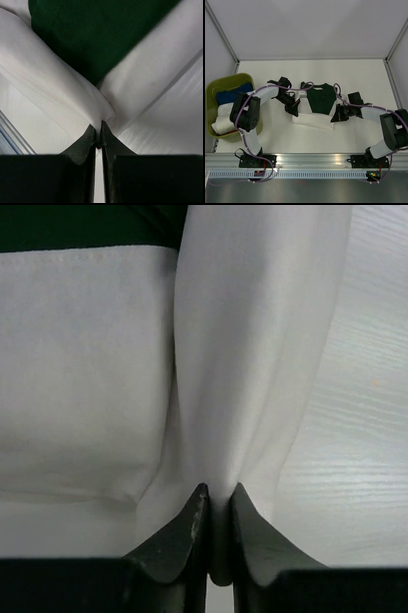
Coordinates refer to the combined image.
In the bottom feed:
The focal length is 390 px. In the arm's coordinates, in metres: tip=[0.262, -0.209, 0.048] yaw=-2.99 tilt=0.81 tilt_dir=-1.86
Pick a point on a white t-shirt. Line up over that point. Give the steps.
White t-shirt: pixel (30, 373)
Going straight down, the gripper lands at: (180, 468)
Offset right in the picture ≈ -0.063 m
Offset up in the picture ≈ 0.045 m
Picture right, in the arm's axes = (cos(yaw), sin(yaw)) = (cos(-2.99), sin(-2.99)) = (-0.989, -0.151)
Picture up, in the arm's axes = (-sin(yaw), cos(yaw)) = (0.151, -0.989)
Move = offset right × picture right + offset up × picture up = -0.063 × (-0.989, -0.151) + 0.045 × (0.151, -0.989) = (0.069, -0.035) m
Goal = tip + move = (0.262, -0.209) + (0.069, -0.035) = (0.331, -0.244) m
Length of the move = √(0.069² + (-0.035)²) = 0.077 m
Lined up already (within 0.02 m)? 0.077 ≥ 0.02, so no
